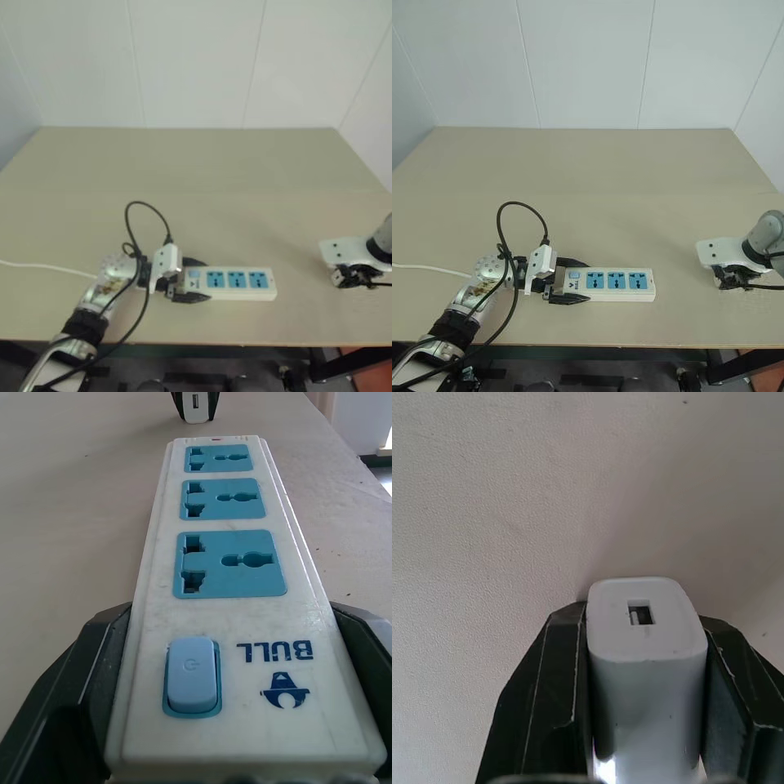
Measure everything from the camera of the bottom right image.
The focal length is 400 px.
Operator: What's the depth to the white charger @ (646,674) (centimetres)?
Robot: 7.0 centimetres
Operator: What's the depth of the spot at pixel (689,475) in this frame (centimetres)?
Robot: 8.5 centimetres
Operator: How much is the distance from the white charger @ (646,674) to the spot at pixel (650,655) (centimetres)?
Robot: 0.4 centimetres
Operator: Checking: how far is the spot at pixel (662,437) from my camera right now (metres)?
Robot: 0.081 metres
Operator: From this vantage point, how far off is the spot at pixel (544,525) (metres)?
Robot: 0.091 metres
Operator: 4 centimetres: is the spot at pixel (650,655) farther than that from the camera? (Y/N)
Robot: Y
